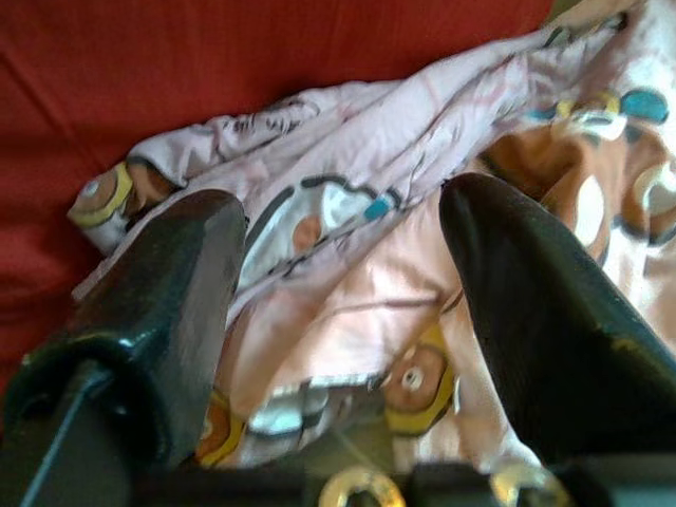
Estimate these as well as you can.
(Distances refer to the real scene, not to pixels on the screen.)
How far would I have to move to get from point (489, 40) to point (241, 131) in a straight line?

13.5 inches

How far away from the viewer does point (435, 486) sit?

1.9 inches

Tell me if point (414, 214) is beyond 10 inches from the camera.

yes

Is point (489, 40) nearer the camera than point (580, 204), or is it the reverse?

point (580, 204)

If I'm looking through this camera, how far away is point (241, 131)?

15.6 inches

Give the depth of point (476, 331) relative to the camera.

3.5 inches

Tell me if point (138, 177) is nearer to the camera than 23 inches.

yes

